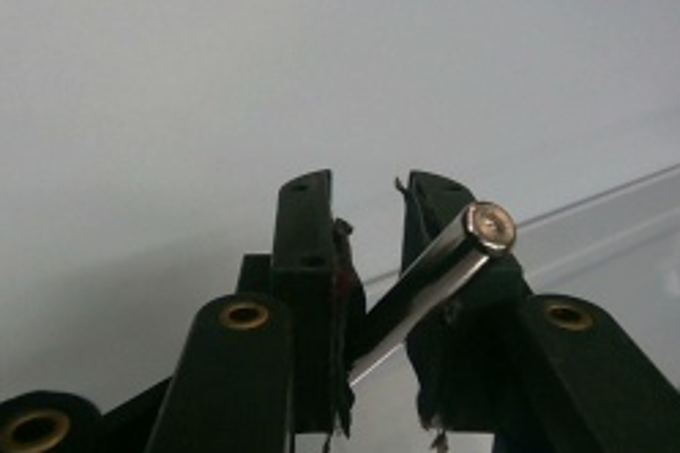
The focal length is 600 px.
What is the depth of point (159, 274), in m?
0.14
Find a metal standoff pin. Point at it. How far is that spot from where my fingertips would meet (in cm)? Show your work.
Where the fingertips would meet: at (364, 244), depth ≈ 11.4 cm
Metal standoff pin: at (476, 238), depth ≈ 7.5 cm
Forward = object depth − fingertip depth = 7.5 − 11.4 = -3.9 cm
Right of the fingertips ≈ 1.1 cm
Down from the fingertips ≈ -0.3 cm
Straight-line distance = √(forward² + right² + down²) = √((-3.9)² + 1.1² + (-0.3)²) = 4.1 cm
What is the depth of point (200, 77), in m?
0.19
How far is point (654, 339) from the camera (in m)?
0.18
